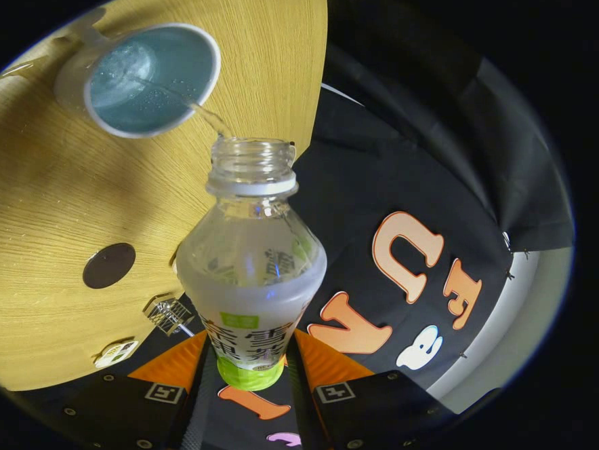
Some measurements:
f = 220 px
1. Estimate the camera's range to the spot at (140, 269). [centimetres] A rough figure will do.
~33 cm
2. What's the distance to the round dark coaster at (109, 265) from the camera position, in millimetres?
~244 mm
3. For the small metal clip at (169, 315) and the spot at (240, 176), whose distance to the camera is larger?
The small metal clip at (169, 315)
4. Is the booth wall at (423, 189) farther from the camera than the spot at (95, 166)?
Yes
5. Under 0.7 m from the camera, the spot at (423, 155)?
No
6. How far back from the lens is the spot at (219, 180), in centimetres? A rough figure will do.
~7 cm
